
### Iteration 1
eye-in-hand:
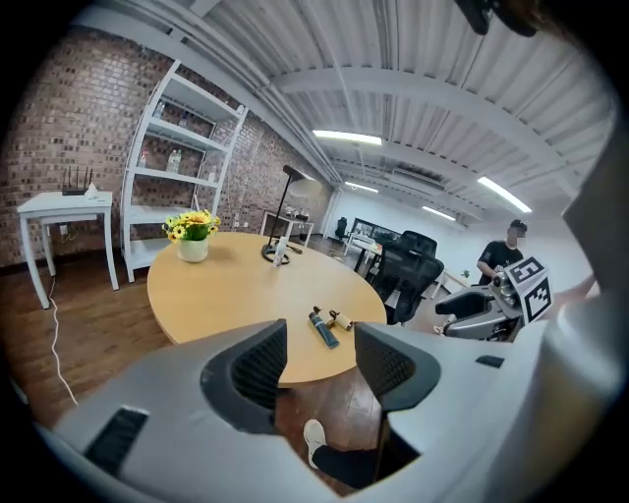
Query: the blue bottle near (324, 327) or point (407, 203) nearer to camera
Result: blue bottle near (324, 327)
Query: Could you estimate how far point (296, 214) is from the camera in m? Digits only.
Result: 3.29
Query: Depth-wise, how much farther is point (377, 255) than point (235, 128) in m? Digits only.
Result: 1.15

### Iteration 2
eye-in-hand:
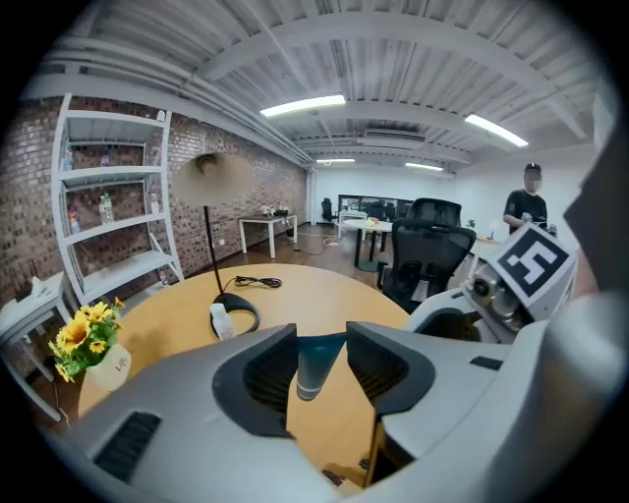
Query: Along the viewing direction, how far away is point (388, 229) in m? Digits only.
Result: 2.00
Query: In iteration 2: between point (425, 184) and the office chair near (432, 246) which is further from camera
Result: point (425, 184)
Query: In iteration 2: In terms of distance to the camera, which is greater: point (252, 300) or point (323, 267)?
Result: point (323, 267)
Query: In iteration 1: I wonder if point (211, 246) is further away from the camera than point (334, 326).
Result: yep
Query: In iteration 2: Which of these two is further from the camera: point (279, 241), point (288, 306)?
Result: point (279, 241)
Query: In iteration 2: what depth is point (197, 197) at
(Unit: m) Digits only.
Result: 0.24
